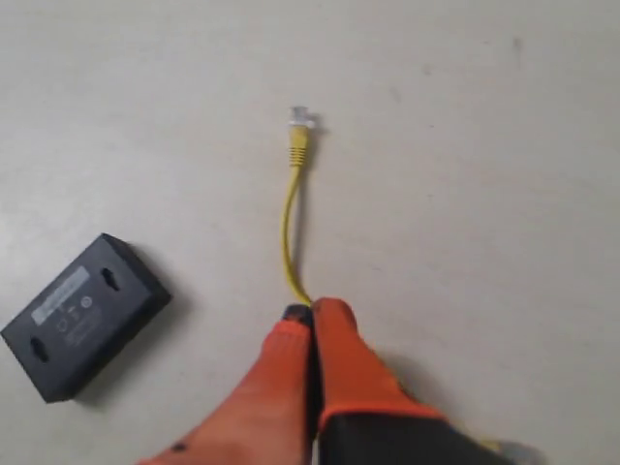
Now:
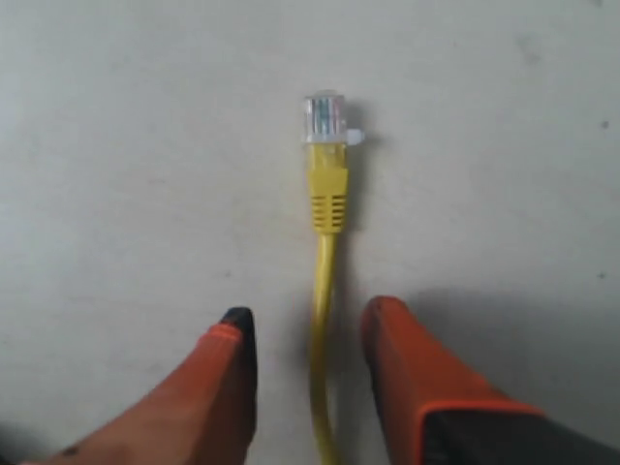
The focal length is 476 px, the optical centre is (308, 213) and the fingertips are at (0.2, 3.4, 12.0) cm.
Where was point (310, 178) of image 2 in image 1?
[289, 139]
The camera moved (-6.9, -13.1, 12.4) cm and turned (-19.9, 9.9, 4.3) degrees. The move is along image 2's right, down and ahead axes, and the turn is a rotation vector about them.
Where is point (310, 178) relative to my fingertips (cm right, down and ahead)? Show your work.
Same point in image 1: (289, 139)
Lens distortion: small
Corrected for the turn = (289, 139) rotated by (19.9, -9.9, -4.3) degrees = (183, -47)
Disparity in y = -47 − 178 = -225 px
Pixels from centre = -47 − 213 = -260 px
Depth = (focal length × move down − pixels from centre × move ahead) ÷ disparity = (476 × (-13.1) − (-260) × 12.4) ÷ (-225) = (-6235.6 − (-3224)) ÷ (-225) = -3011.6 ÷ (-225) = 13.4 cm
Right of the camera = (x − centre x) × depth ÷ focal length = (310 − 308) × 13.4 ÷ 476 = 0.1 cm
Down from the camera = (y − centre y) × depth ÷ focal length = (178 − 213) × 13.4 ÷ 476 = -1.0 cm
Offset = (right, down, depth) − fingertips = (0.1, -1.0, 13.4) − (0.2, 3.4, 12.0) = (-0.1, -4.4, 1.4) cm
Would the fingertips close on that exact spot? no
